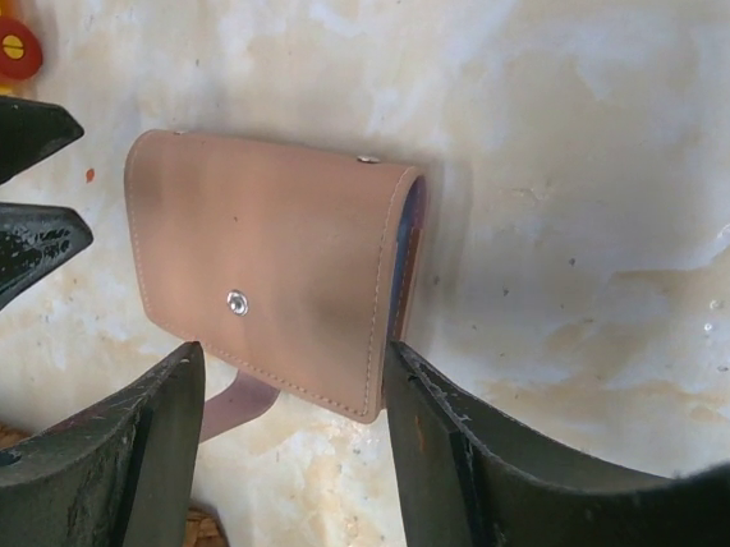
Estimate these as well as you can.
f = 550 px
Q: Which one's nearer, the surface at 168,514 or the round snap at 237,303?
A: The surface at 168,514.
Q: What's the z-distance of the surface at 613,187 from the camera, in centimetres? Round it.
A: 13 cm.
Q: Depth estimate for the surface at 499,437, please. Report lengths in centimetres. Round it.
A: 9 cm.
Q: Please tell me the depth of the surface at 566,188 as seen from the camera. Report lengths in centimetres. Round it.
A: 14 cm.
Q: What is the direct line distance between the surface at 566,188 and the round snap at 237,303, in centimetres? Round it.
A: 10 cm.
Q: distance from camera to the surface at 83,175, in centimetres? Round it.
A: 24 cm.
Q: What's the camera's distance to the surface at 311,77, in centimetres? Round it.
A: 17 cm.
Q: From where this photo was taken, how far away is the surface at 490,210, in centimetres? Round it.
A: 15 cm.
